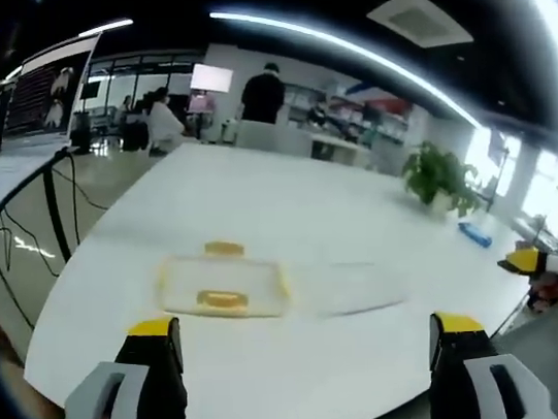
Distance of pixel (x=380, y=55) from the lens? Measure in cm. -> 285.8 cm.
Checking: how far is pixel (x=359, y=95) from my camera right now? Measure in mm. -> 4638 mm.
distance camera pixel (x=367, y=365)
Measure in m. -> 0.190 m.
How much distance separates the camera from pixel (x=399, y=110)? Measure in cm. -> 470.4 cm.
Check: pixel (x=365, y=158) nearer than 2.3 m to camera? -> No.
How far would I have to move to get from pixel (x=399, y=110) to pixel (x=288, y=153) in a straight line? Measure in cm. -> 517.0 cm.
